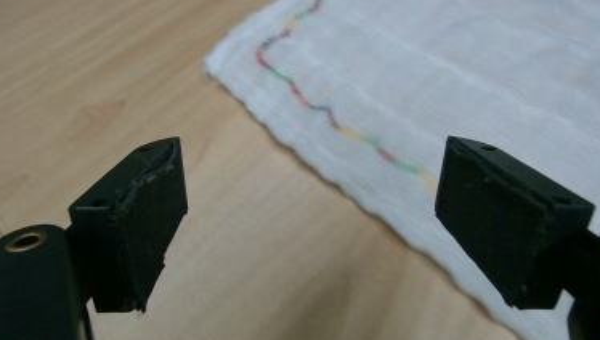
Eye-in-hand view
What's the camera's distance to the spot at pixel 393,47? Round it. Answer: It's 8 in away.
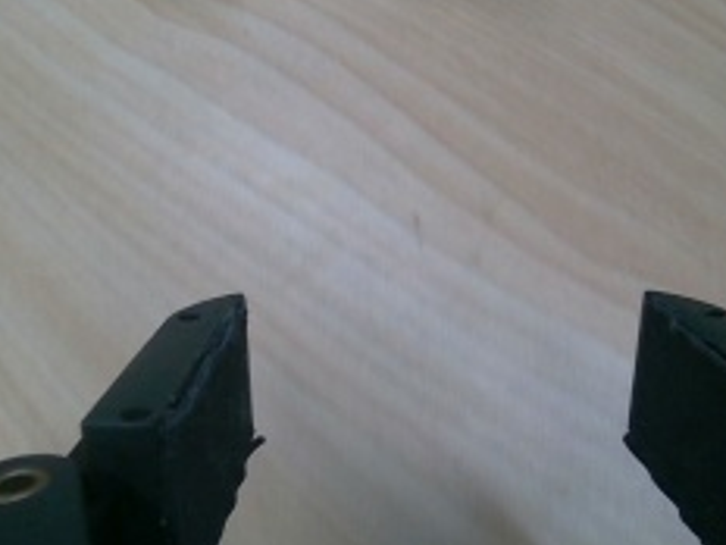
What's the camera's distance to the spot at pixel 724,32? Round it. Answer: It's 8 in away.
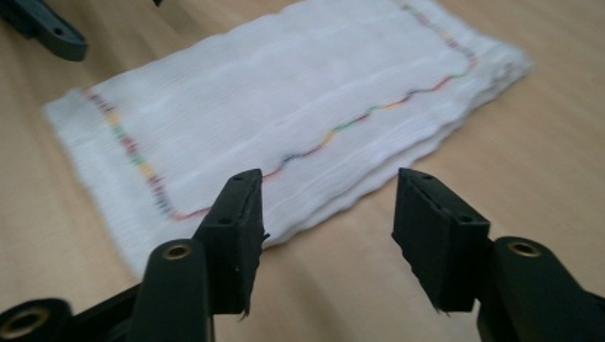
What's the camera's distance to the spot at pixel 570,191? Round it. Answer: It's 7 in away.
